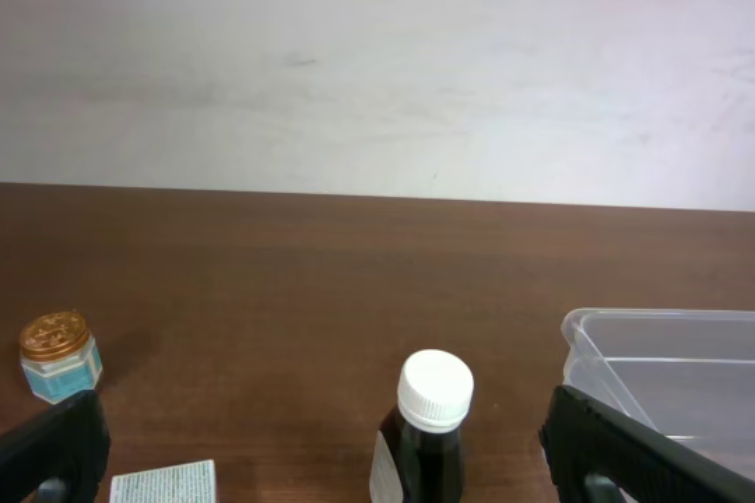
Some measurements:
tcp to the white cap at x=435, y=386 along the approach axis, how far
7.0 cm
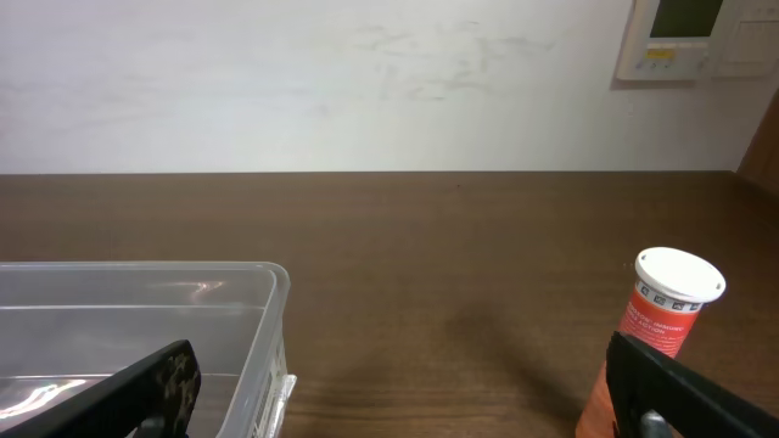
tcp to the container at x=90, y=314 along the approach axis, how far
14.0 cm
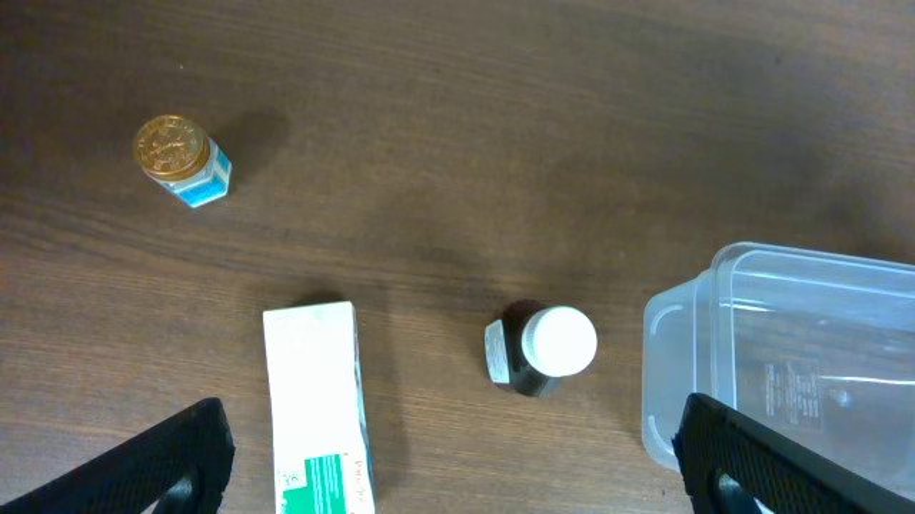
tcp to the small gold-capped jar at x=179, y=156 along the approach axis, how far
19.3 cm
